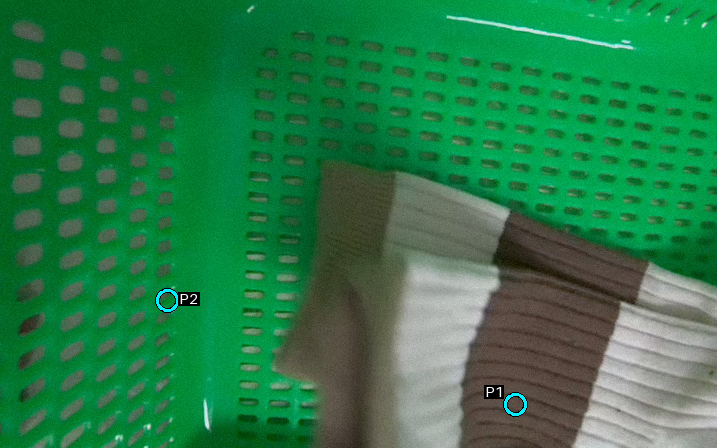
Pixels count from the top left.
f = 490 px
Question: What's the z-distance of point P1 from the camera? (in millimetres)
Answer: Roughly 163mm from the viewpoint.

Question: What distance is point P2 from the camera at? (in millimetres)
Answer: Roughly 166mm.

